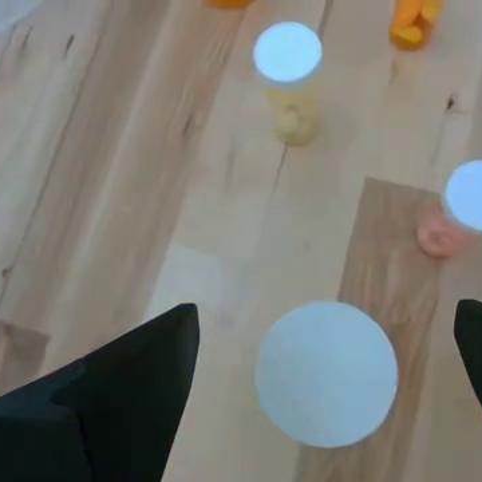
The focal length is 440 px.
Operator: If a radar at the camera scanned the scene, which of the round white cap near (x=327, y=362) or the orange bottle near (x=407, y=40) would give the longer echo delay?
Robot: The orange bottle
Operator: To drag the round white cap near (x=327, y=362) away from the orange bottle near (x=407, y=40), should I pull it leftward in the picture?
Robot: Yes
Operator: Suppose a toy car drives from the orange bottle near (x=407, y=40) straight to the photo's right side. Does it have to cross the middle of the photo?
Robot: No
